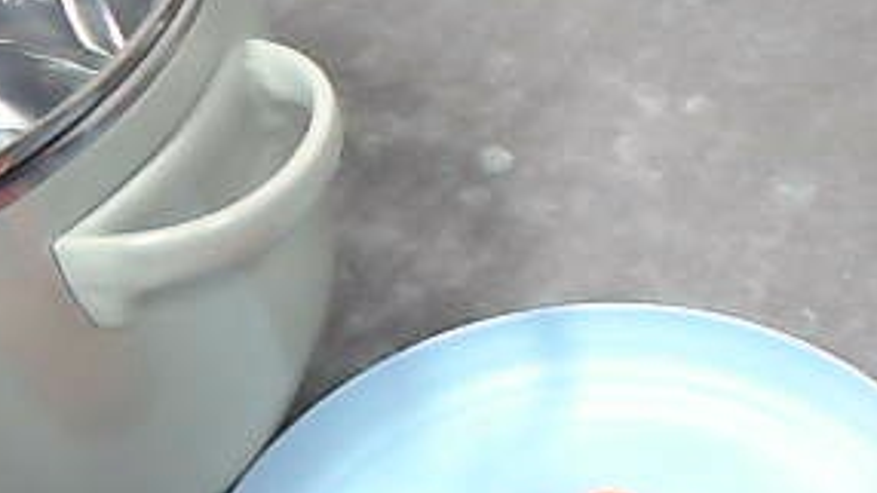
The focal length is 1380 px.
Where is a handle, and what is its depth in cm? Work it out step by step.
Location: (114, 258)
Opposite edges: (94, 320), (324, 74)
Size in pixels = sqrt((324 - 94)^2 + (320 - 74)^2) = 337 px
Actual size: about 7.1 cm
Distance = focal length * actual size / size in pixels = 1380 * 7.1 / 337 = 29.1 cm
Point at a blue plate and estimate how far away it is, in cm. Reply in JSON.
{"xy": [716, 417], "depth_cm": 37.9}
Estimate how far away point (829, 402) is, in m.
0.37
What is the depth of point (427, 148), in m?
0.47
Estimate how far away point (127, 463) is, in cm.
31.1
